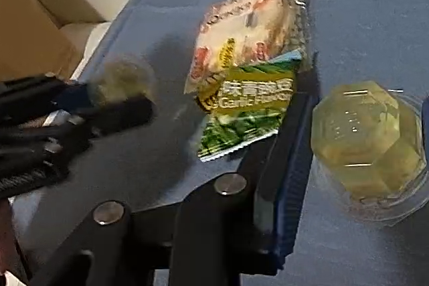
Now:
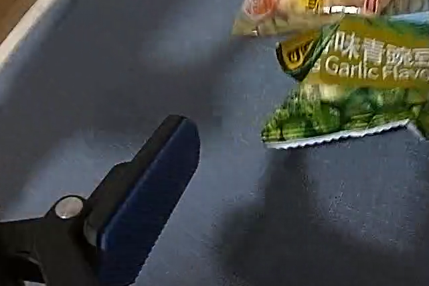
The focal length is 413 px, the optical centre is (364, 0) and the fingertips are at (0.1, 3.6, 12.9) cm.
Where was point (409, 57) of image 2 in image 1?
[274, 87]
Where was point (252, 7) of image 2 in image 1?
[194, 73]
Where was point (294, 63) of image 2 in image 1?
[210, 106]
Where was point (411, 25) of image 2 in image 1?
[279, 63]
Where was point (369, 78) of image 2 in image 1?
[247, 106]
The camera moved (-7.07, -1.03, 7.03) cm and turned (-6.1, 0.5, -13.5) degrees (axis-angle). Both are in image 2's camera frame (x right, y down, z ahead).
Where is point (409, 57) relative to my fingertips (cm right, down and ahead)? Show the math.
Match in image 1: (274, 87)
Lens distortion: small
Without the rotation = (274, 87) rotated by (6.1, -0.5, 13.5) degrees = (259, 19)
Parallax in x = 259 - 409 = -150 px
Pixels from centre = 259 - 364 = -105 px
Depth = (focal length * move right - pixels from centre * move ahead) / parallax = (413 * (-7.07) - (-105) * 7.03) / (-150) = (-2919.91 - (-738.15)) / (-150) = -2181.76 / (-150) = 14.5 cm
Right of the camera = (x - centre x) * depth / focal length = (409 - 364) * 14.5 / 413 = 1.6 cm
Down from the camera = (y - centre y) * depth / focal length = (57 - 0) * 14.5 / 413 = 2.0 cm
Offset = (right, down, depth) - fingertips = (1.6, 2.0, 14.5) - (0.1, 3.6, 12.9) = (1.5, -1.6, 1.6) cm
Would closing now pinch that exact spot? no
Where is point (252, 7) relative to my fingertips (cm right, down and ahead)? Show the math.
Match in image 1: (194, 73)
Lens distortion: too large to triangulate
Estimated depth ~ 19.4 cm
Right of the camera = (x - centre x) * depth / focal length = (252 - 364) * 19.4 / 413 = -5.3 cm
Down from the camera = (y - centre y) * depth / focal length = (7 - 0) * 19.4 / 413 = 0.3 cm
Offset = (right, down, depth) - fingertips = (-5.3, 0.3, 19.4) - (0.1, 3.6, 12.9) = (-5.4, -3.3, 6.5) cm
Would closing now pinch that exact spot? no
